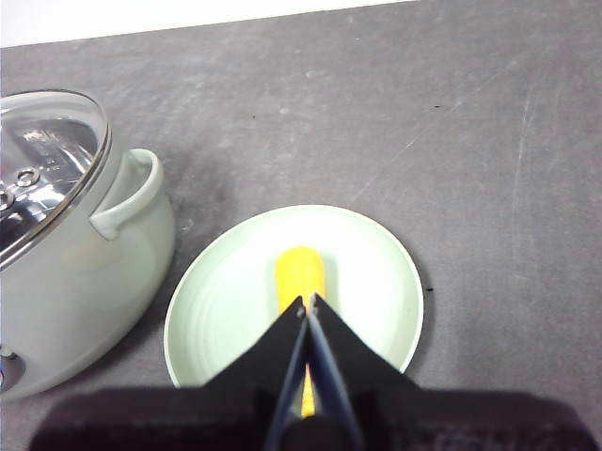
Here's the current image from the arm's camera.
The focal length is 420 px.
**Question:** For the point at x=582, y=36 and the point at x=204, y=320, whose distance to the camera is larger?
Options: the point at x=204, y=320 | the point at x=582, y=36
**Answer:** the point at x=582, y=36

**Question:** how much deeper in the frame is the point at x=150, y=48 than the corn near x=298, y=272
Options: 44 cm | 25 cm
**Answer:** 44 cm

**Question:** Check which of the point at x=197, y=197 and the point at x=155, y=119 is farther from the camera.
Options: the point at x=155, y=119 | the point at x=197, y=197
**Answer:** the point at x=155, y=119

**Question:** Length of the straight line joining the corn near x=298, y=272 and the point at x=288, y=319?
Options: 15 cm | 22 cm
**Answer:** 22 cm

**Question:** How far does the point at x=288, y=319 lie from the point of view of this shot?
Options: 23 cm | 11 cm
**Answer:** 11 cm

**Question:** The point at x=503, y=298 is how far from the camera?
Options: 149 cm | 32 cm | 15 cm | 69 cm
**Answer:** 32 cm

